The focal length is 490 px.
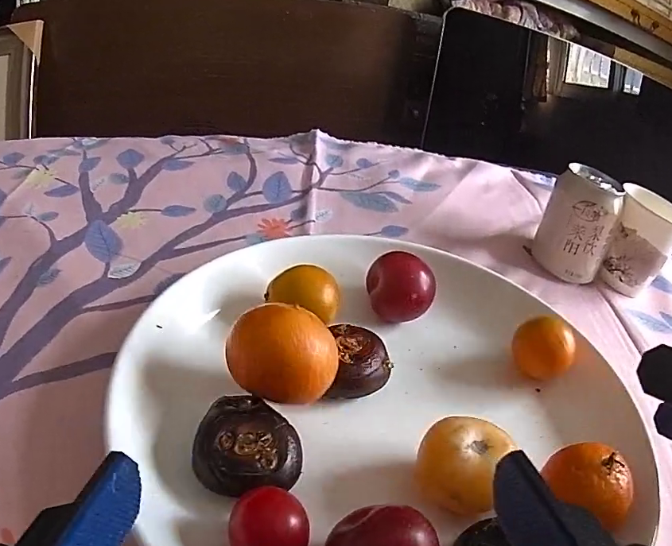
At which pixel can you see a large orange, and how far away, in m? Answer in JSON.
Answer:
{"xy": [281, 353], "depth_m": 0.186}

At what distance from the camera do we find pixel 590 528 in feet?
0.237

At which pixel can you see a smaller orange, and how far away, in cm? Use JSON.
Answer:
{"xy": [543, 346], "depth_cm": 24.8}

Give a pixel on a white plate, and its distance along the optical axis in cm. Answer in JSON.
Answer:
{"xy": [442, 394], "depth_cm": 24.7}

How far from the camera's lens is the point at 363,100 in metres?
1.062

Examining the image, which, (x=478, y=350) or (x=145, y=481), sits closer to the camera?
(x=145, y=481)

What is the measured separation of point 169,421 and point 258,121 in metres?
0.941

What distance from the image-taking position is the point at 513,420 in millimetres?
239

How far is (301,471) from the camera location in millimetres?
193

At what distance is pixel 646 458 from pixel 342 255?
0.680 feet

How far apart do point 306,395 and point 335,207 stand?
236mm

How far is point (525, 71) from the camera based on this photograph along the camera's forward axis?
3.270ft

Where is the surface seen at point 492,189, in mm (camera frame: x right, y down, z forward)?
(173, -95, 518)

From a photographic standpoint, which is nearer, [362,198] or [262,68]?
[362,198]

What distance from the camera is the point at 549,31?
1153 mm

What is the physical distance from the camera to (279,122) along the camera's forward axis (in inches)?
41.38

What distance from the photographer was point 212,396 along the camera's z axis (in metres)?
0.215

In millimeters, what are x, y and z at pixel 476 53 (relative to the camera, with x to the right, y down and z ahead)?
(307, -485, 967)

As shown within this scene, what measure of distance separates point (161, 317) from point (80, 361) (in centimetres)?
5.4

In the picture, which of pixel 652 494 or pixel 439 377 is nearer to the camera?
pixel 652 494
